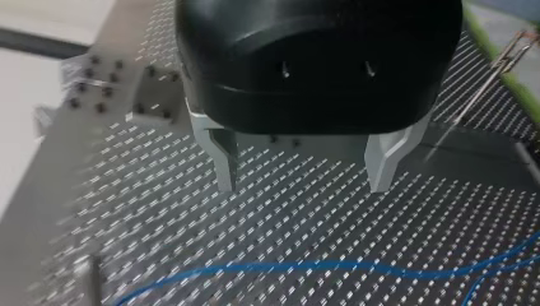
Estimate the real-world distance between the point at <74, 145> and the point at <499, 124>.
Answer: Roughly 683 mm
In this picture, how far from the camera is the point at <22, 278>?
Answer: Roughly 309 mm
The point at <103, 230> or the point at <32, 18>, farther from camera?
Answer: The point at <32, 18>
How far is the point at <103, 230> away from the point at <251, 284>?
Answer: Roughly 145 mm
